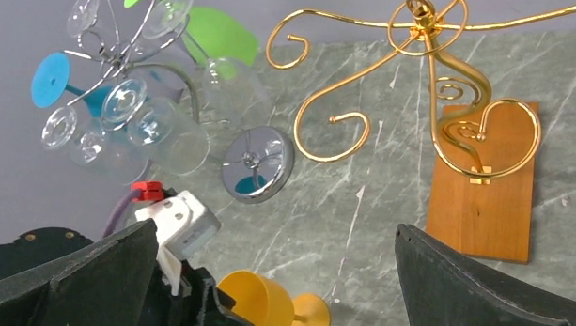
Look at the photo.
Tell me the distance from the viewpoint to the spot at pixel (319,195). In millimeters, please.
I'd estimate 660 millimeters.
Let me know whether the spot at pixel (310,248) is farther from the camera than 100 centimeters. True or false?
false
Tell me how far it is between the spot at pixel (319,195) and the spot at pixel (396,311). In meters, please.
Somewhere around 0.215 meters.
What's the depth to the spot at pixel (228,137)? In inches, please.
It's about 32.2 inches away.
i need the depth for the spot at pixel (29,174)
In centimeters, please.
73.0 centimeters or so.
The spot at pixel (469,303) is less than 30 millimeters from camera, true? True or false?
false
